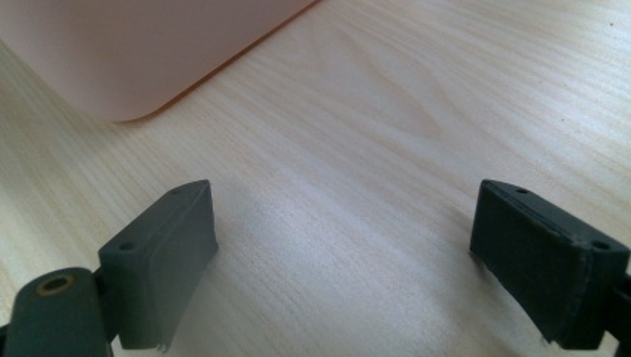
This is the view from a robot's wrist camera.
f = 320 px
- Which is nearer in depth, the spot at pixel (494, 226) or the spot at pixel (277, 198)? Use a full sentence.
- Looking at the spot at pixel (494, 226) and the spot at pixel (277, 198), the camera sits closer to the spot at pixel (494, 226).
- Are the camera and the spot at pixel (112, 46) less than 3 in apart? Write 1 for yes and 0 for no.
- 0
- Is the spot at pixel (549, 206) further back in the scene than the spot at pixel (46, 75)? Write 1 for yes and 0 for no.
- 0
- need distance the spot at pixel (112, 46) to the spot at pixel (277, 198)
Round it. Use a full sentence.
- The straight-line distance between the spot at pixel (112, 46) and the spot at pixel (277, 198) is 3 in.
- Estimate depth: the spot at pixel (546, 69). Round it. Use a full sentence.
- Along the camera's viewing axis, the spot at pixel (546, 69) is 6 in out.
- In the actual world, the spot at pixel (546, 69) is how far from the spot at pixel (154, 113)? Round it. Use a full sentence.
- The Euclidean distance from the spot at pixel (546, 69) to the spot at pixel (154, 113) measures 7 in.
